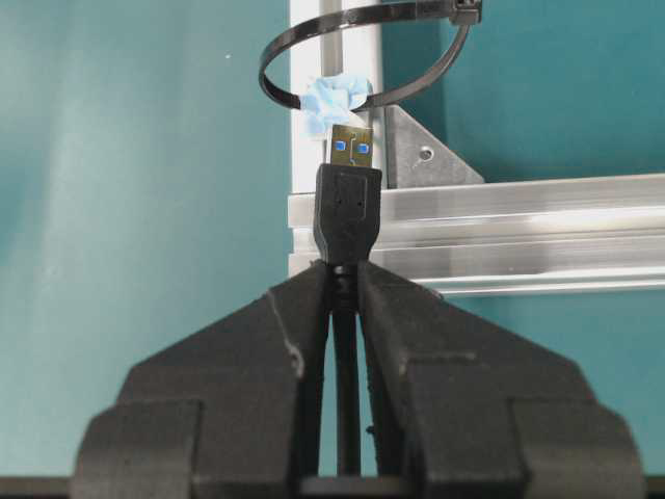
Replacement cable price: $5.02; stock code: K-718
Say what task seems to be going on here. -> A cable seems to be getting moved or positioned near a metal frame, possibly to route it through a loop.
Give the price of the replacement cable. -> $5.02
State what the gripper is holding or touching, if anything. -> The gripper is holding a black cable by its USB plug end.
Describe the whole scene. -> Two black gripper fingers hold a black cable with a USB plug in front of a silver metal frame on a teal surface. A black zip-tie loop is attached to the frame with a crumpled light blue material, and a grey triangular bracket sits in the corner of the frame.
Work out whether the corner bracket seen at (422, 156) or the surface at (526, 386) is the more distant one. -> The corner bracket seen at (422, 156).
